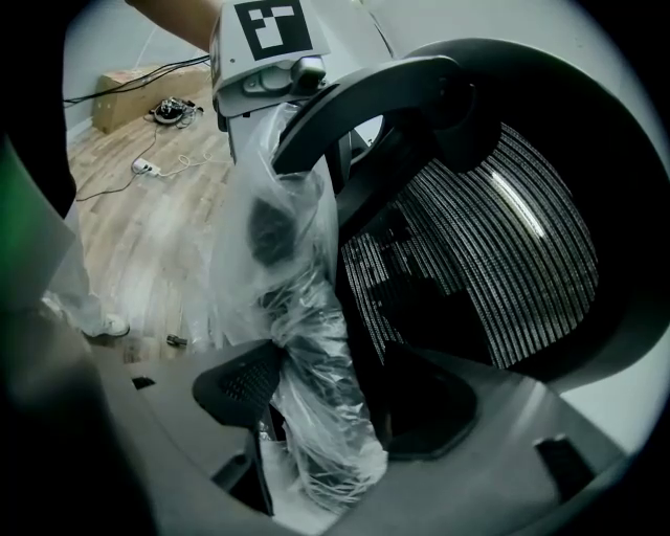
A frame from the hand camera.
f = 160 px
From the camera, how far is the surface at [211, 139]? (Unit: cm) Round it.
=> 127 cm.
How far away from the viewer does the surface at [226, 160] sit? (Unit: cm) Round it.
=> 135 cm.
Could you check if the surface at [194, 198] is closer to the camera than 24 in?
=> No.
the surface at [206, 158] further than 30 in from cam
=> Yes.
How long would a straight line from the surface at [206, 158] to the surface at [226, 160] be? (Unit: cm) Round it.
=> 24 cm.
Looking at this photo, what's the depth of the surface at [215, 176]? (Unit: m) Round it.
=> 1.19 m.
